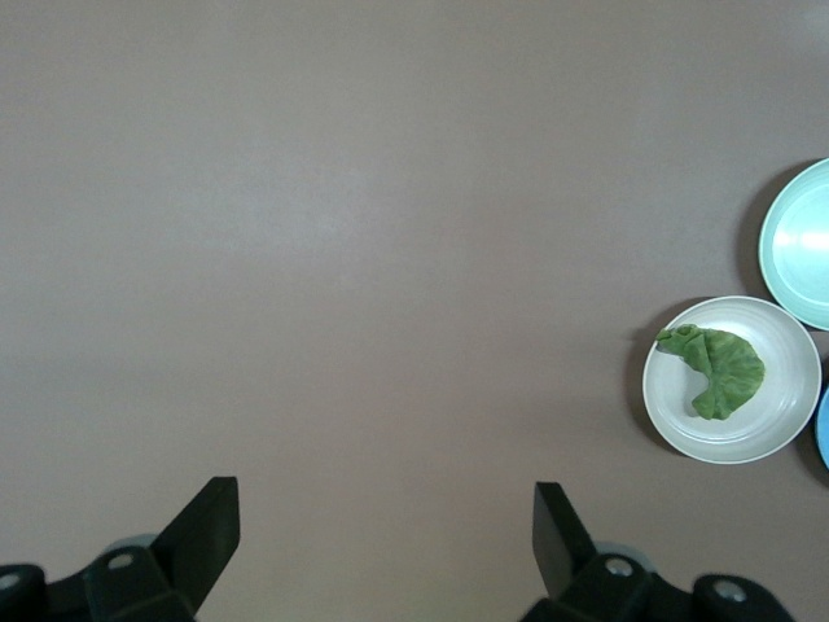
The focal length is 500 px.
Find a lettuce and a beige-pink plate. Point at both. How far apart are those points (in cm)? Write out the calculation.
Lettuce: at (716, 368), depth ≈ 57.7 cm
Beige-pink plate: at (766, 436), depth ≈ 58.5 cm
Gap in the image plane ≈ 10.2 cm
Depth gap = 58.5 − 57.7 = 0.8 cm
Distance = √(gap in the image plane² + depth gap²) = √(10.2² + 0.8²) = 10.2 cm
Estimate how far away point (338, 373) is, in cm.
63.6
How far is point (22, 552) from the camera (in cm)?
69.4
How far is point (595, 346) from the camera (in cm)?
60.8
